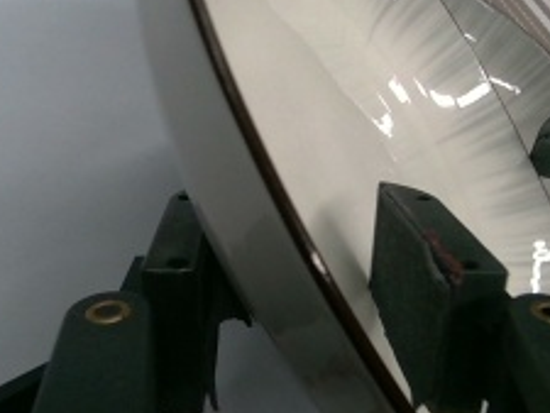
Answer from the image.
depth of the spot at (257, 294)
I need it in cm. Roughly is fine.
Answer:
7
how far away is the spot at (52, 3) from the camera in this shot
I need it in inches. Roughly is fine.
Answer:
7
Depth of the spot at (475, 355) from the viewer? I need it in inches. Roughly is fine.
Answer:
3
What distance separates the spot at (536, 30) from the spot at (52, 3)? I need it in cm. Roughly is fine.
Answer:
29
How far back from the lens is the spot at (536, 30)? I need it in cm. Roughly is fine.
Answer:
34
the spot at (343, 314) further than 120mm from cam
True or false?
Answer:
False
